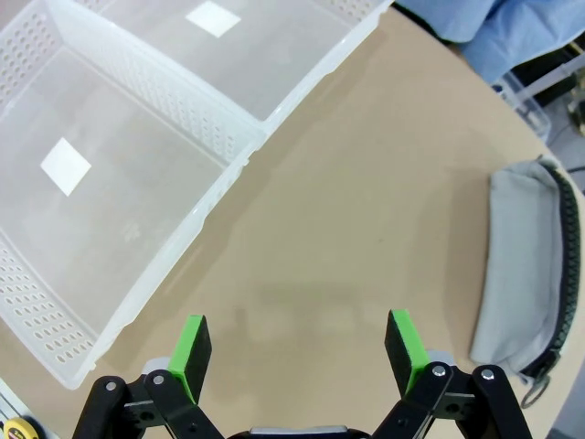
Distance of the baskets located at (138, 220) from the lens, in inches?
Looks like 10.0 in.
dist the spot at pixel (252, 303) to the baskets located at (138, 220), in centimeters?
Roughly 11.6 cm in a straight line.
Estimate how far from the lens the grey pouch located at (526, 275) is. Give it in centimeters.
25.8 cm from the camera.
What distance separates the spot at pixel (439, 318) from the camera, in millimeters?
285 mm or so.
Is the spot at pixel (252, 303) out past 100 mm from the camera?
Yep.
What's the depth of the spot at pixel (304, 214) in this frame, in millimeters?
279 mm or so.
